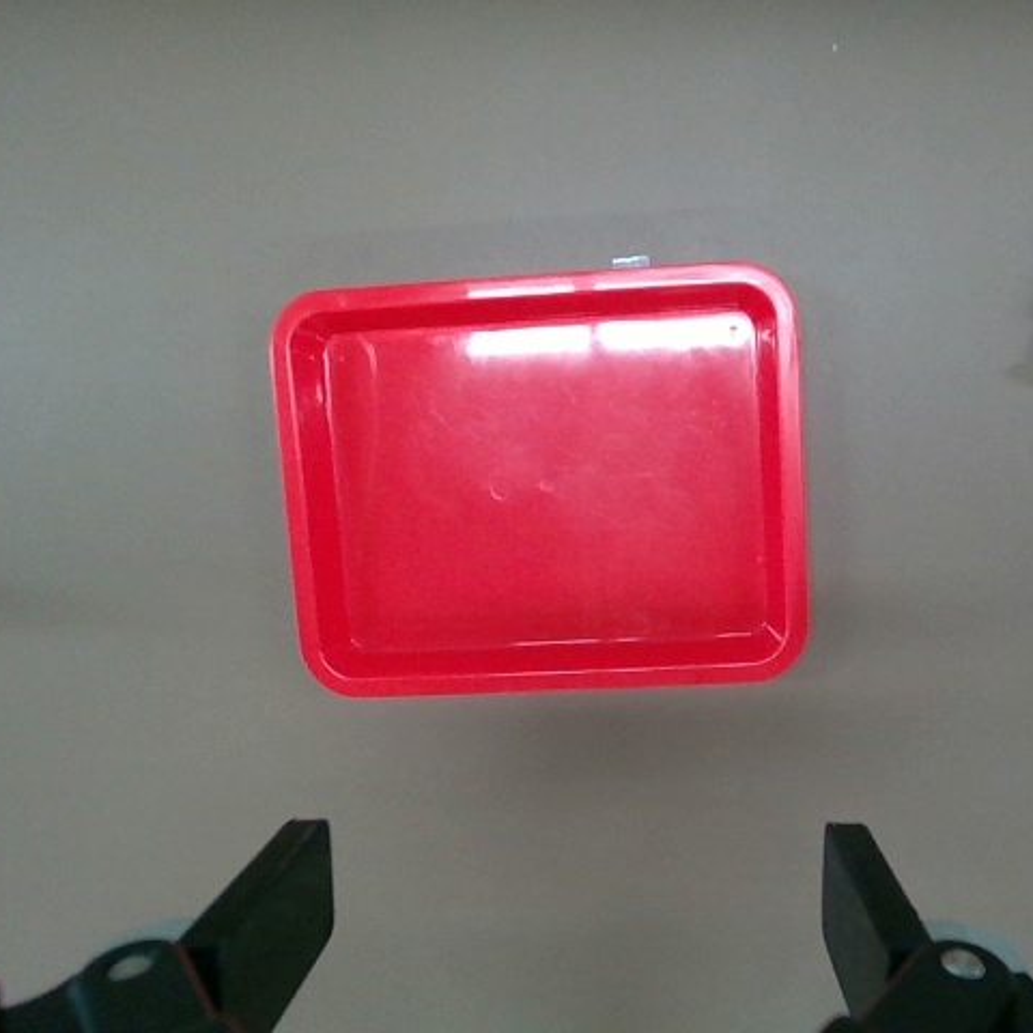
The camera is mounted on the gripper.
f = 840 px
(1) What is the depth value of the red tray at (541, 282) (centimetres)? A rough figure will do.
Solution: 53 cm
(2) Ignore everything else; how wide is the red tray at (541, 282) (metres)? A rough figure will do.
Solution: 0.34 m
